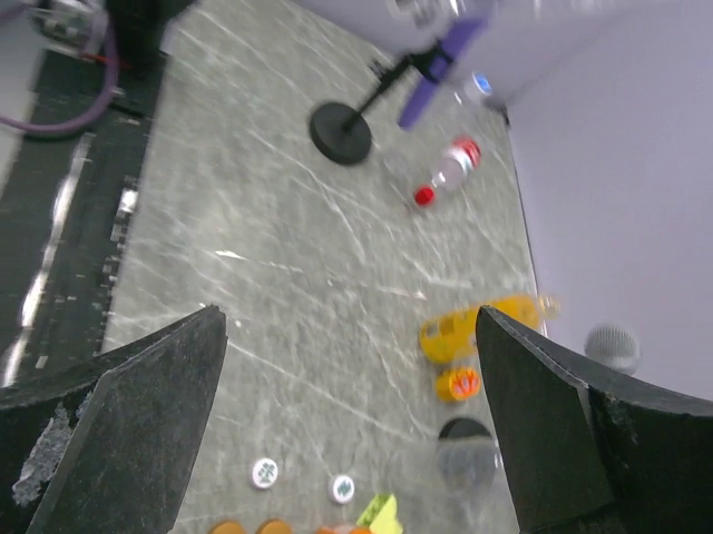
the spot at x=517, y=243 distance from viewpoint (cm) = 88
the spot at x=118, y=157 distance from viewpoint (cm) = 51
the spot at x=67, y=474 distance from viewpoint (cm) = 7
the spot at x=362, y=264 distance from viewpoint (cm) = 65
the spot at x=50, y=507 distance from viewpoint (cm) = 7
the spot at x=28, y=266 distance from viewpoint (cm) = 42
